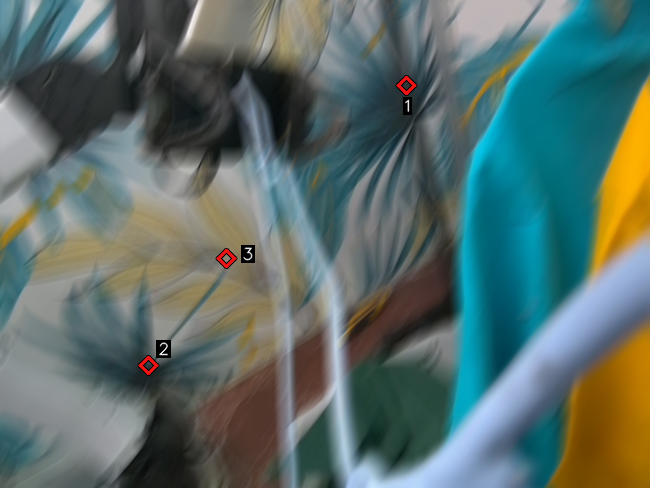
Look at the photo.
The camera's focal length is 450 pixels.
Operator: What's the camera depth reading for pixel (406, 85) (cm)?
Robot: 60.7 cm
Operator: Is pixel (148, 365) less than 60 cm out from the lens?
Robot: No
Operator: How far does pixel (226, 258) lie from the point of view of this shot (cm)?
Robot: 84.2 cm
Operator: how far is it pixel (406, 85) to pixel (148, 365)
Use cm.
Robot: 62.5 cm
